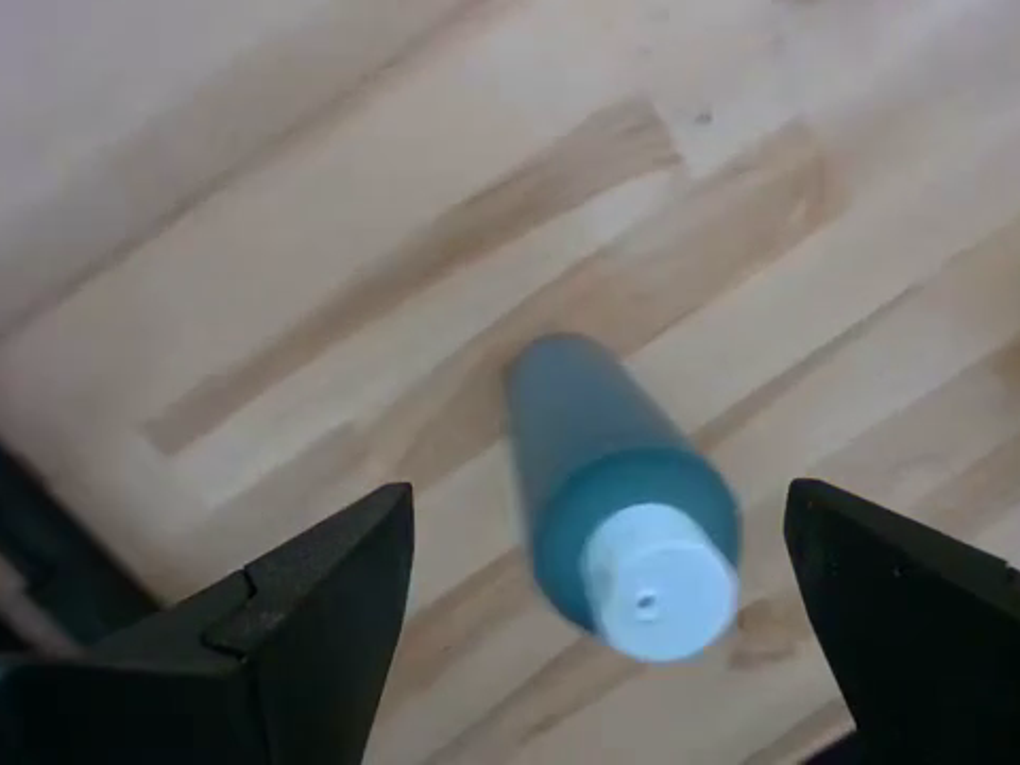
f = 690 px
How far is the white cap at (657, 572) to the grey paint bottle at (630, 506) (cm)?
Around 1.6 cm

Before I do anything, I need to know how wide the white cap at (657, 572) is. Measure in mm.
Around 29 mm

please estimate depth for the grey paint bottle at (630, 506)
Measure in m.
Around 0.147 m

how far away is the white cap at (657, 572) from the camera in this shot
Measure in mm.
Around 135 mm

